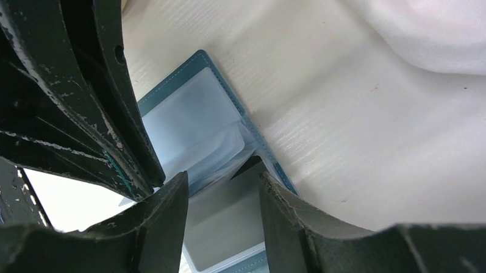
[request] If some code reports x(the white cloth mound at (433, 31)) < x(the black credit card at (225, 213)) for this photo, which way across the image, right or left, does its x-axis run?
[reply] Left.
[request] If someone at the camera is told to take the rightmost of the two, which do they pick, the white cloth mound at (433, 31) or the black credit card at (225, 213)?
[reply] The white cloth mound.
[request] With a gradient filter shading the lower part of the frame, which of the white cloth mound at (433, 31) or the black credit card at (225, 213) receives heavier shading?
[reply] The black credit card.
